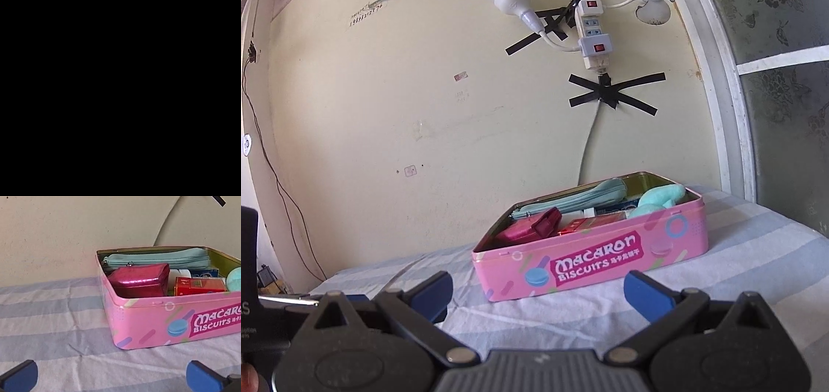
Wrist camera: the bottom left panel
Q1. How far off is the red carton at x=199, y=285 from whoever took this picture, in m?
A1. 0.364

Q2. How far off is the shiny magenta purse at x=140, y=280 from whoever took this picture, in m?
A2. 0.357

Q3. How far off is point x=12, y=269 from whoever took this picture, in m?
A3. 0.520

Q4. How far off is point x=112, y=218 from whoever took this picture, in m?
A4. 0.528

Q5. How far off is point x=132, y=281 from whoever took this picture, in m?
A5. 0.360

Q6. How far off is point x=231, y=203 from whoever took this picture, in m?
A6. 0.575

